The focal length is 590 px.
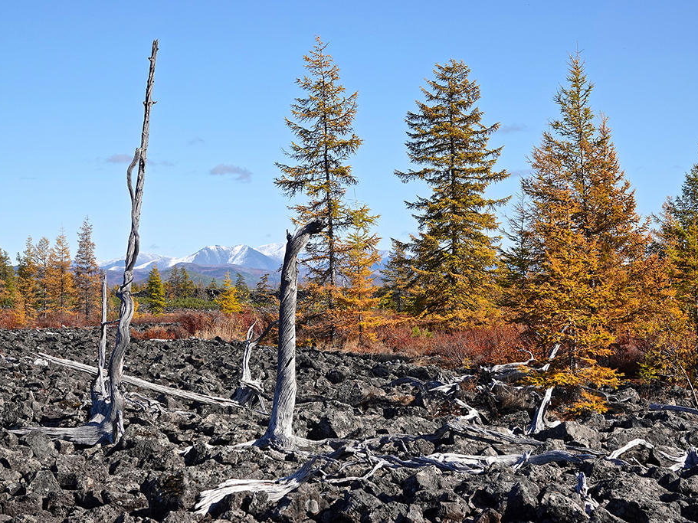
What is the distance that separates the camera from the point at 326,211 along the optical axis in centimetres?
1919

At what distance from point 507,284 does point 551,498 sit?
1884 centimetres

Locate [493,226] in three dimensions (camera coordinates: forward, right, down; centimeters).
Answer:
(2275, 551, -134)

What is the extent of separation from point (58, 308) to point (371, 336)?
38.2 metres

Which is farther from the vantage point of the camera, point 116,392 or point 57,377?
point 57,377

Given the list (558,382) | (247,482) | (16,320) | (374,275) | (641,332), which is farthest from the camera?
(16,320)

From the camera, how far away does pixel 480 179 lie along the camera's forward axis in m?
22.9

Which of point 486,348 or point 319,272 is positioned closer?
point 486,348

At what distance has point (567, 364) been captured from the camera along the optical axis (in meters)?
7.67

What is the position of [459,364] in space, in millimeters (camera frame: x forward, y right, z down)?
(11781, 2176, 2044)

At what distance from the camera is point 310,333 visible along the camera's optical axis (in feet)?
60.0

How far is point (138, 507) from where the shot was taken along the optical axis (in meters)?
3.66

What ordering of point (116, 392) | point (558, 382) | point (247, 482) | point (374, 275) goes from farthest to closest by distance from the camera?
point (374, 275)
point (558, 382)
point (116, 392)
point (247, 482)

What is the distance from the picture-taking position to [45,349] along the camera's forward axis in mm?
11439

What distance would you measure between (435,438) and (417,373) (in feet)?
14.7

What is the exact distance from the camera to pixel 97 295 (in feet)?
155

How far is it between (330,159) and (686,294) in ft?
35.9

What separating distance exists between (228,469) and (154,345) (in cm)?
960

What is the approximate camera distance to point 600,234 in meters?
19.4

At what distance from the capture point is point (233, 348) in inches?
507

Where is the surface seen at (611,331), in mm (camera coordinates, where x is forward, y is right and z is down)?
(10557, 4617, 1240)

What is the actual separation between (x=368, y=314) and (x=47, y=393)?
12085 millimetres

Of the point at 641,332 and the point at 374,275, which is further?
the point at 374,275
